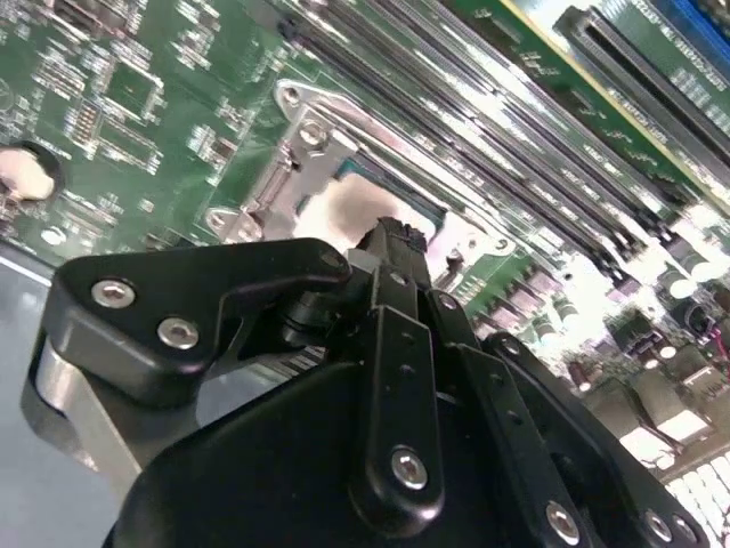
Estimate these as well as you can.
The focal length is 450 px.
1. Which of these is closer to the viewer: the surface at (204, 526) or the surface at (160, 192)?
the surface at (204, 526)
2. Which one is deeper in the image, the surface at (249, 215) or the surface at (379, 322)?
the surface at (249, 215)
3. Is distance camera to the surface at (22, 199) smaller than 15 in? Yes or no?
yes
